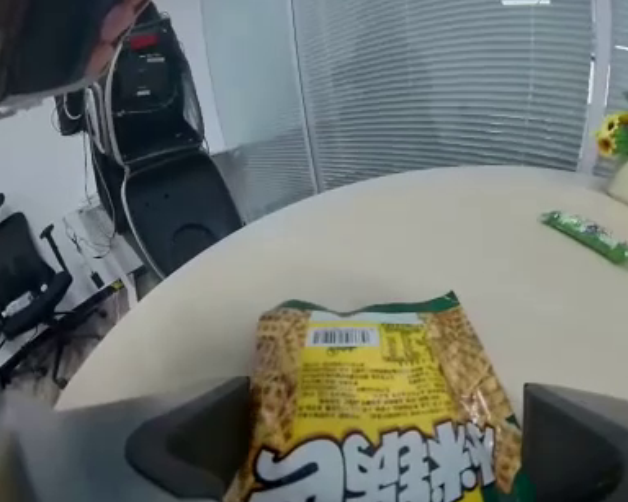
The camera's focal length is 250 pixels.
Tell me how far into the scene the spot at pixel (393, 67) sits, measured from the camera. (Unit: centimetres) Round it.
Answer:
68 cm
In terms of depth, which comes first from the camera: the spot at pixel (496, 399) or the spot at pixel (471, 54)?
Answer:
the spot at pixel (496, 399)
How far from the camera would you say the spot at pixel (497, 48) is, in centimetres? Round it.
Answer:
42 cm
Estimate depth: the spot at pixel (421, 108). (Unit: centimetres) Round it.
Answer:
67 cm
